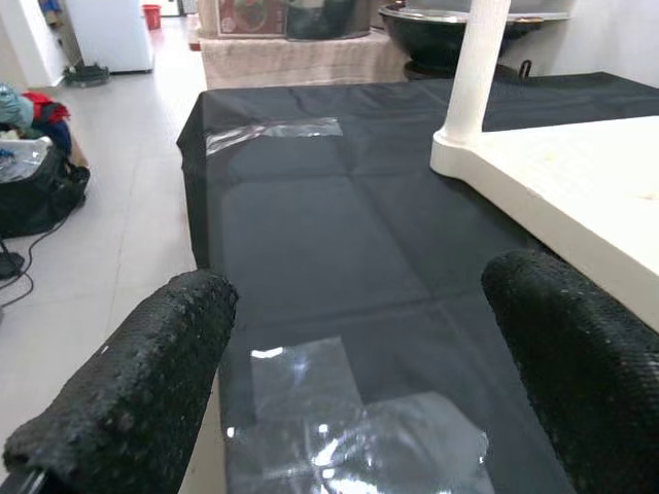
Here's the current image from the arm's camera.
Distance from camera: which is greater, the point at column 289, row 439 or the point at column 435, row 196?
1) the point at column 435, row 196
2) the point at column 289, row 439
1) the point at column 435, row 196

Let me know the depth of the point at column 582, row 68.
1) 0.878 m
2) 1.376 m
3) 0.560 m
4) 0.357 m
1) 0.878 m

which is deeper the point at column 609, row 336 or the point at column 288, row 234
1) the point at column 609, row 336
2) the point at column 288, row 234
2) the point at column 288, row 234

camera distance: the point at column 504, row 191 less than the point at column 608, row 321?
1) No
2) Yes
1) No

